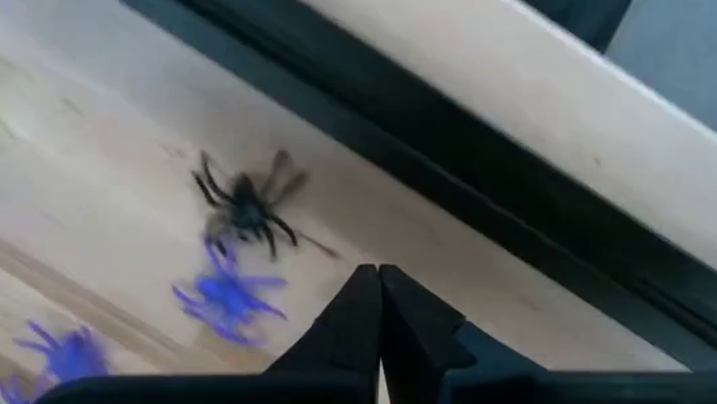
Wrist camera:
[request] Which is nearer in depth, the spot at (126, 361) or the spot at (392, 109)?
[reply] the spot at (392, 109)
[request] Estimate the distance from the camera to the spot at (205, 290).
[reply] about 12.6 cm
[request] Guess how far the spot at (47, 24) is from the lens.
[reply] about 11.1 cm
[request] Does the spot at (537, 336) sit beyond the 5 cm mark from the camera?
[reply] yes
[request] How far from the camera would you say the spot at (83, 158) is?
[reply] about 12.0 cm
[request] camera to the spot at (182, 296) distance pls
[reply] about 12.7 cm
